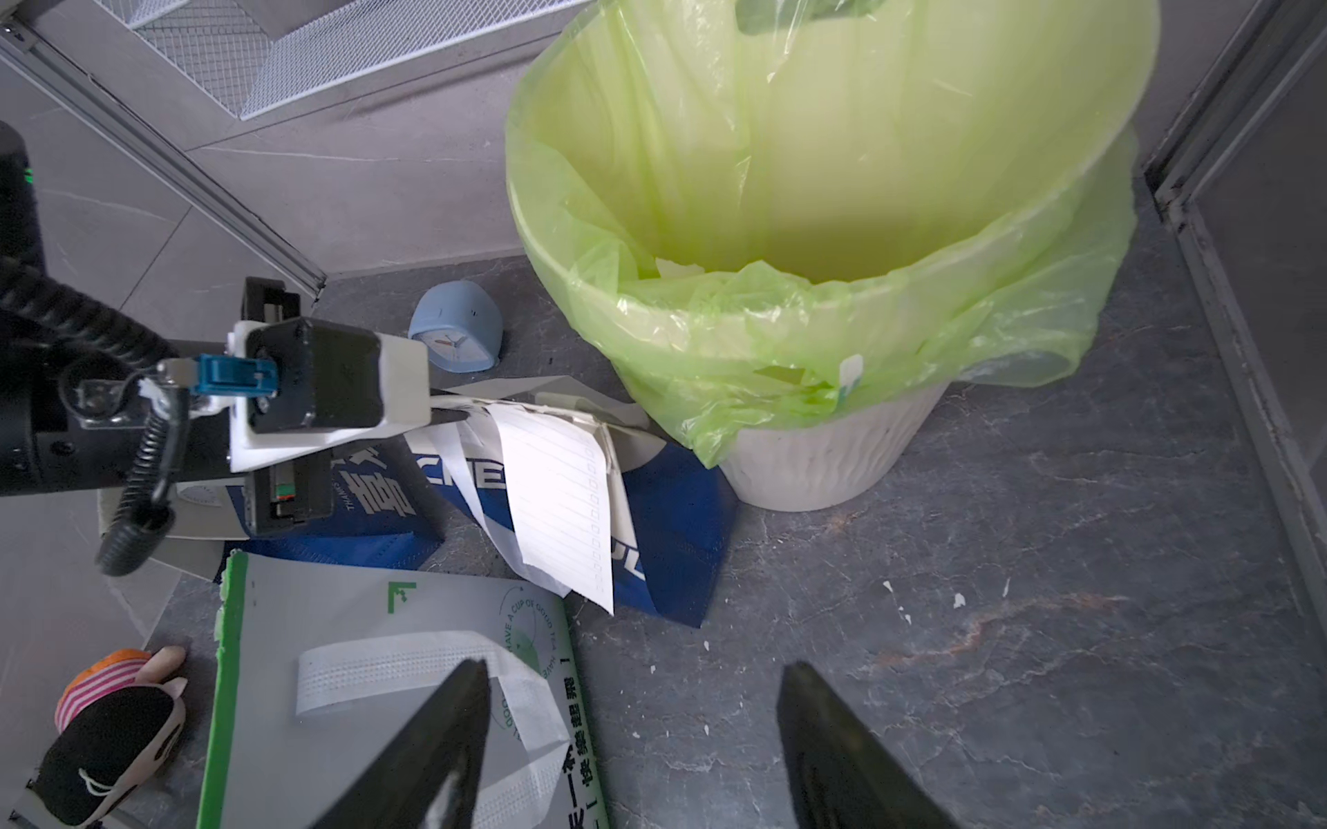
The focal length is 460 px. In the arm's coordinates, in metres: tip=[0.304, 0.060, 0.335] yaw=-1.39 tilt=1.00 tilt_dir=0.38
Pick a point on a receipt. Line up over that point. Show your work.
Receipt: pixel (559, 495)
Where the gripper would land: (760, 689)
Offset right in the picture ≈ -0.083 m
Offset up in the picture ≈ 0.085 m
Picture right, in the arm's axes = (cos(yaw), sin(yaw)) = (cos(-1.39), sin(-1.39)) = (0.180, -0.984)
Picture up, in the arm's axes = (-sin(yaw), cos(yaw)) = (0.984, 0.180)
Move = offset right × picture right + offset up × picture up = -0.083 × (0.180, -0.984) + 0.085 × (0.984, 0.180) = (0.069, 0.097) m
Goal = tip + move = (0.304, 0.060) + (0.069, 0.097) = (0.373, 0.157) m
Distance to move = √(0.069² + 0.097²) = 0.119 m
Already lined up (within 0.02 m)? 0.119 ≥ 0.02, so no
